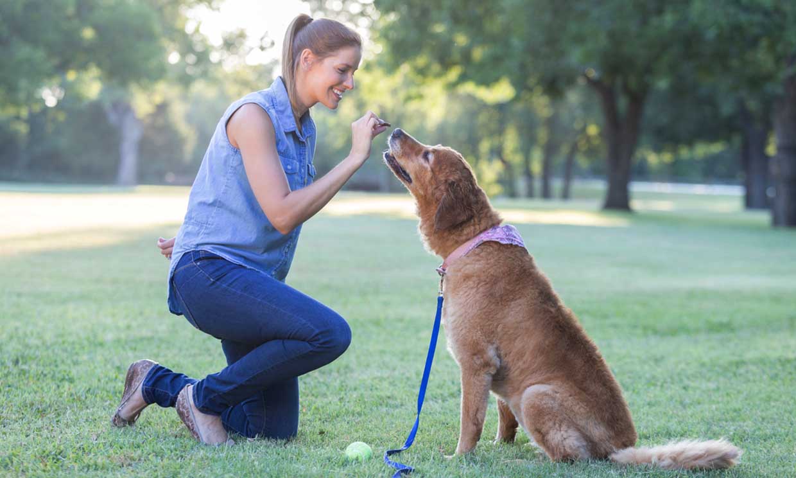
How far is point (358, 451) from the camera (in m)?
4.05
